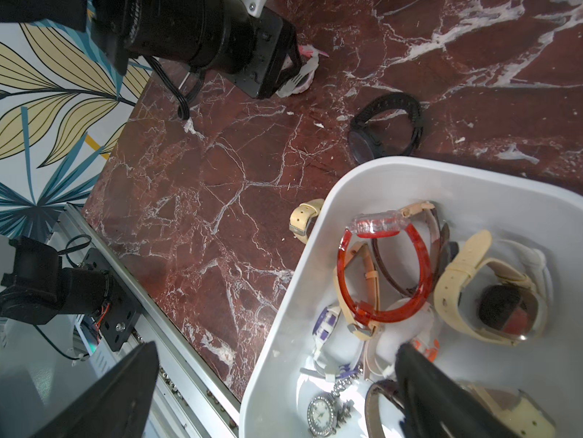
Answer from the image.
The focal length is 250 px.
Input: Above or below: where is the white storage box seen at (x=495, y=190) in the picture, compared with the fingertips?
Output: Above.
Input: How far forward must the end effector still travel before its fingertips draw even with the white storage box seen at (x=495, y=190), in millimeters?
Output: 84 millimeters.
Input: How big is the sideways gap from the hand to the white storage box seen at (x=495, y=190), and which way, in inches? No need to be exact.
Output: 6 inches right.
